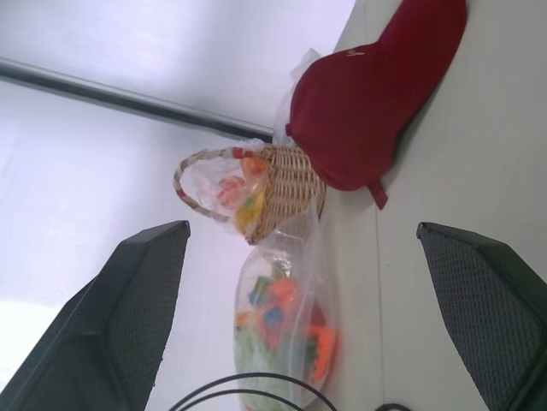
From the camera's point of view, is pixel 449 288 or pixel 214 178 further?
pixel 214 178

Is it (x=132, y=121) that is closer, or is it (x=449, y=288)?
(x=449, y=288)

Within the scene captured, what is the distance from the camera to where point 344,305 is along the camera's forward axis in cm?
38.9

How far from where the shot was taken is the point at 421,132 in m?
0.315

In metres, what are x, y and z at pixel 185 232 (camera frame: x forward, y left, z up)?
(0.102, 0.027, -0.008)

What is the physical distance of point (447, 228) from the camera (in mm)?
89

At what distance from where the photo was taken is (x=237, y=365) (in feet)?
1.718

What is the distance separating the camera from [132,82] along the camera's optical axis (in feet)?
2.954

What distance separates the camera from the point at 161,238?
8.3cm

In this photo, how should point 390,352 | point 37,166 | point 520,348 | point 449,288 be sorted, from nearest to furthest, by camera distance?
point 520,348 → point 449,288 → point 390,352 → point 37,166

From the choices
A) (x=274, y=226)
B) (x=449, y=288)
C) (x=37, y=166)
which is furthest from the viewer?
(x=37, y=166)

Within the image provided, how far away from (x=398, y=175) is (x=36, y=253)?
798 millimetres

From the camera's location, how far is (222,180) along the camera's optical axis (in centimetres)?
60.2

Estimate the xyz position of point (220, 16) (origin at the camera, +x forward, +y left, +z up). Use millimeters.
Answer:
(813, 130, 465)

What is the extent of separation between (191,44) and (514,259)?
0.924 m

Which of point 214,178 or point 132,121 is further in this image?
point 132,121

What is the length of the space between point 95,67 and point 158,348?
38.82 inches

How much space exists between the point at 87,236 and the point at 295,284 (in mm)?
568

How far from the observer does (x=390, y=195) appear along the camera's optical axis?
34.7 centimetres

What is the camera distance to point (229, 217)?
24.60 inches

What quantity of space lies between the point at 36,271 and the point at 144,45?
59.7 centimetres

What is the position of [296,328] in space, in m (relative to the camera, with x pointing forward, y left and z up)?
(0.359, -0.024, -0.129)

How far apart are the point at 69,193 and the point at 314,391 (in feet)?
2.348
